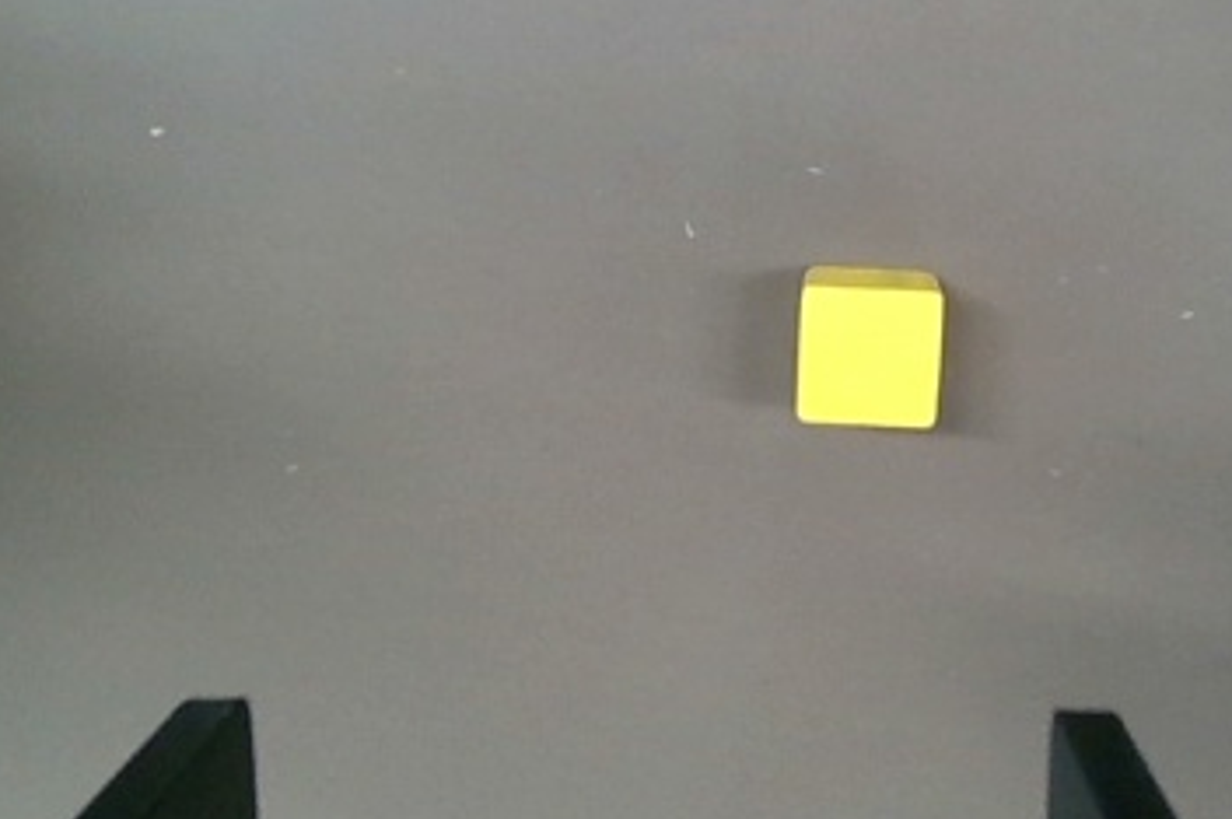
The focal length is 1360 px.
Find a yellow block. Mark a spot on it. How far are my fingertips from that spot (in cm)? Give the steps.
Where the fingertips would meet: pixel (665, 743), depth ≈ 16.4 cm
Yellow block: pixel (873, 323), depth ≈ 47.9 cm
Forward = object depth − fingertip depth = 47.9 − 16.4 = 31.5 cm
Right of the fingertips ≈ 5.3 cm
Down from the fingertips ≈ -3.4 cm
Straight-line distance = √(forward² + right² + down²) = √(31.5² + 5.3² + (-3.4)²) = 32.1 cm
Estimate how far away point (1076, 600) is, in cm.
53.1
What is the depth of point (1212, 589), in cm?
52.5
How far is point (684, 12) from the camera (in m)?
0.515
